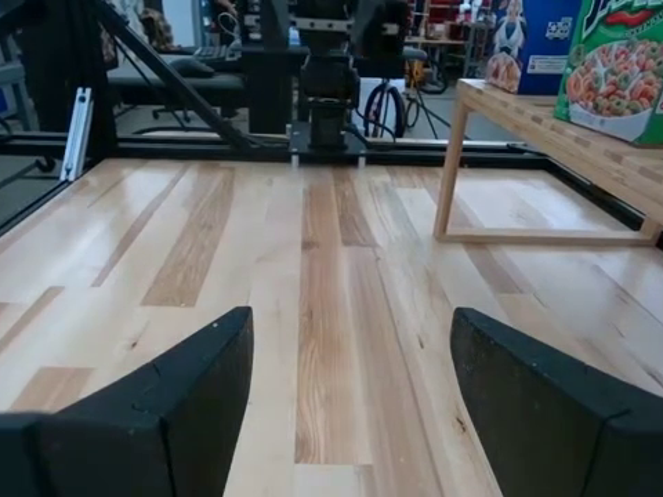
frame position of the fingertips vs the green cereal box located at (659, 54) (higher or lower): lower
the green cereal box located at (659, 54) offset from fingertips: right: 151 millimeters; up: 69 millimeters; forward: 131 millimeters
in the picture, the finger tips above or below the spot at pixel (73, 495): above
